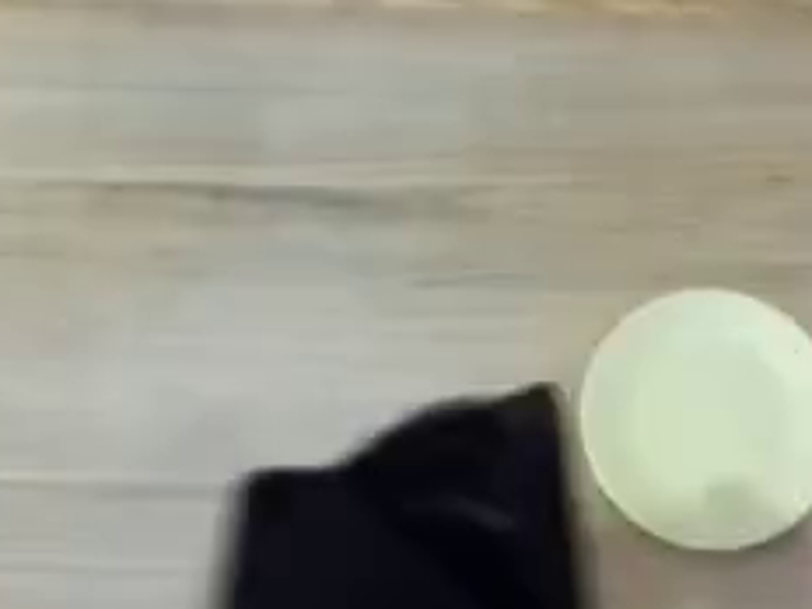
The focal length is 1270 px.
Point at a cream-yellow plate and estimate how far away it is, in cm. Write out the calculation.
Position in the image: (712, 397)
Edge pixels: (710, 292), (710, 547)
Size in pixels = 547 − 292 = 255 px
True size ≈ 11.3 cm
Distance from the camera = focal length × true size / size in pixels = 1270 × 11.3 / 255 = 56.3 cm
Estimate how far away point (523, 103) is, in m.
0.598
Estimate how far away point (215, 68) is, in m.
0.599
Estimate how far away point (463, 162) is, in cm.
59.1
